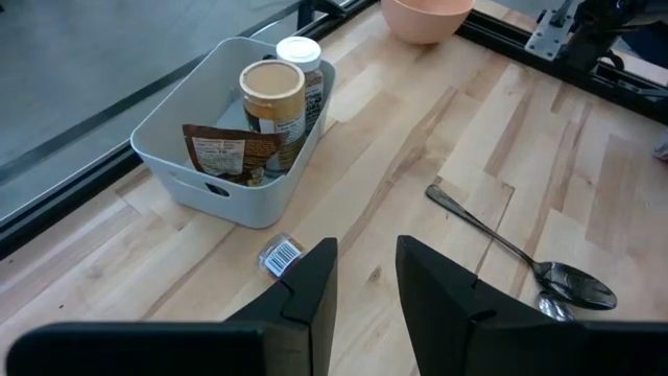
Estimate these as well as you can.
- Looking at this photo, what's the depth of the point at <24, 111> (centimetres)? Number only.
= 156.4
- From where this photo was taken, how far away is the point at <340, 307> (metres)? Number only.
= 0.304
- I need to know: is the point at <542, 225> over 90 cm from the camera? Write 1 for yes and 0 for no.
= 0
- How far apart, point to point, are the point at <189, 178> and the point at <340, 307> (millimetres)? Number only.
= 175
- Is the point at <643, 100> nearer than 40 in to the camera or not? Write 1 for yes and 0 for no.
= 1
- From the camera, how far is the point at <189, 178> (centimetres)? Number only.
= 28.9
